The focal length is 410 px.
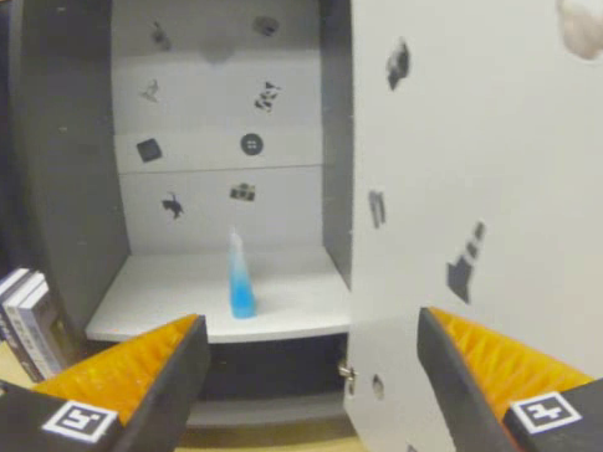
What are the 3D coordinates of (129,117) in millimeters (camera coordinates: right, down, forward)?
(-294, -201, 625)

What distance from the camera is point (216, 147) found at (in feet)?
2.174

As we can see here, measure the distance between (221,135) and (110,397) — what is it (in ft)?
2.020

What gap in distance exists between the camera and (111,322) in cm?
48.2

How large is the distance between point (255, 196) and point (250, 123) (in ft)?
0.474

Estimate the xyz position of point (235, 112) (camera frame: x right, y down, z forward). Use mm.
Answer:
(-111, -214, 646)

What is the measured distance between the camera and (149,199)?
2.226 feet

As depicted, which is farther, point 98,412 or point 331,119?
point 331,119

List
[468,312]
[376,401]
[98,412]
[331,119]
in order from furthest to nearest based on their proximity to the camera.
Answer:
[331,119] > [376,401] > [468,312] > [98,412]

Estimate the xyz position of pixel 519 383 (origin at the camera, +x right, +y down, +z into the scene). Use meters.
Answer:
(0.056, 0.051, 0.091)

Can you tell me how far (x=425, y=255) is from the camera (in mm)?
294

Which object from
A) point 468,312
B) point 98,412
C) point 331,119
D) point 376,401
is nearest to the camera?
point 98,412

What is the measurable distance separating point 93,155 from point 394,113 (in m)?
0.445

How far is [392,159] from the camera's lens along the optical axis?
13.08 inches

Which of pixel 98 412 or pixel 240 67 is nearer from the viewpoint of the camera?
pixel 98 412

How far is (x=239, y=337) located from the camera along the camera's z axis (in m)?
0.477

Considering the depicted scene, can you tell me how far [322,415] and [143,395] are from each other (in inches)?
21.04

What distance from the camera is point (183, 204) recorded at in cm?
68.9

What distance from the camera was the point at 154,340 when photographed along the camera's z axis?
12.5 cm

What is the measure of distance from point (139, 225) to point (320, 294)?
0.355m

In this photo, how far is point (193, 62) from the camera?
606 mm

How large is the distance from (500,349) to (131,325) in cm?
47.2

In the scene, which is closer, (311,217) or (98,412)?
(98,412)
